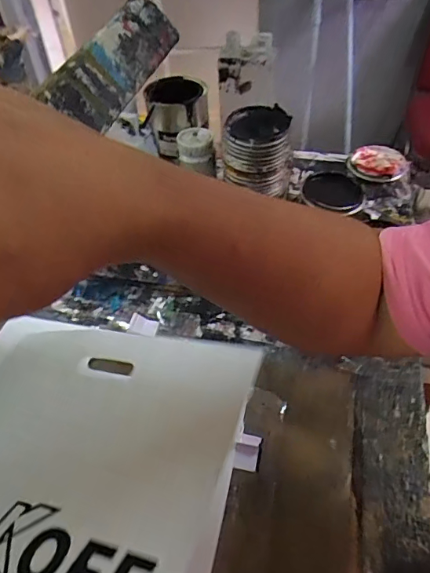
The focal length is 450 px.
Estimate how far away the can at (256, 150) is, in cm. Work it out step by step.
Opposite edges: (275, 104), (275, 197)
Physical span ≈ 15.1 cm
Apparent span = 197 − 104 = 93 px
Depth = focal length × physical span / apparent span = 450 × 15.1 / 93 = 73.1 cm
